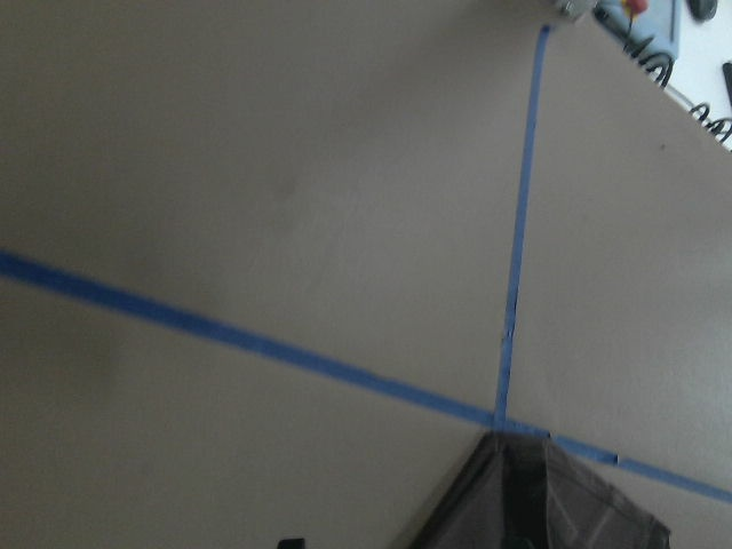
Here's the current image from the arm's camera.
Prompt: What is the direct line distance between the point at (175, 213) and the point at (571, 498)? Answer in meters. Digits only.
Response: 0.296

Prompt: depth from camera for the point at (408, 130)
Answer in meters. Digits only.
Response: 0.308

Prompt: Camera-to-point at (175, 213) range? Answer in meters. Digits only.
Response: 0.233

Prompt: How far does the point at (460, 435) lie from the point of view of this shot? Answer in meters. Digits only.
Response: 0.302

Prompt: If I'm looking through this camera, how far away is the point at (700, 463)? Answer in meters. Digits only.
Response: 0.426

